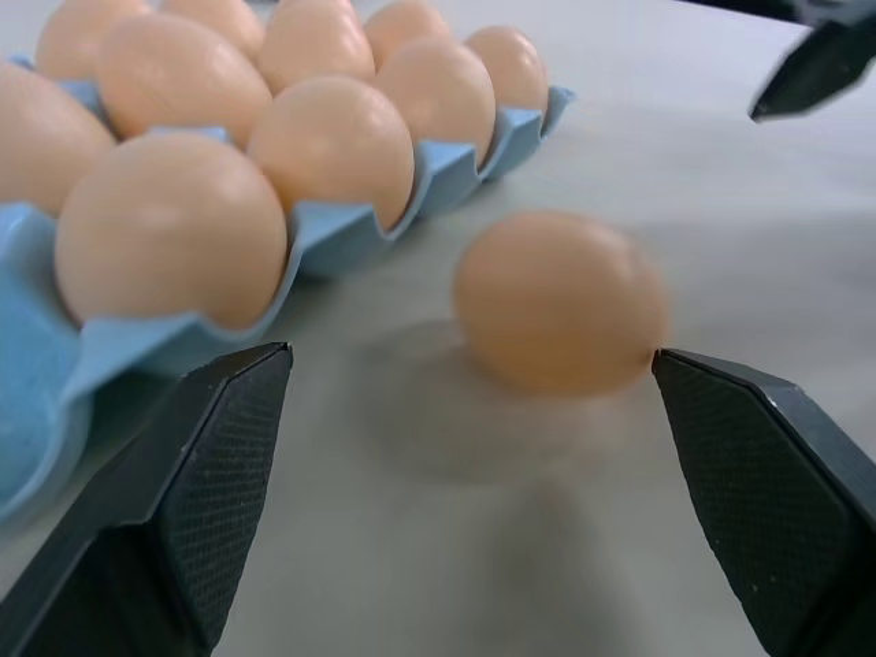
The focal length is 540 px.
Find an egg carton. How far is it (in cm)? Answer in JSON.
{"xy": [451, 164], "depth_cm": 16.1}
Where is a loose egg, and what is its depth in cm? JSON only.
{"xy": [559, 300], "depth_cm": 10.6}
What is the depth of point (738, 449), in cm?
7.5
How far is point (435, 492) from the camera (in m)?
0.111
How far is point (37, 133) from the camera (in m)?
0.122
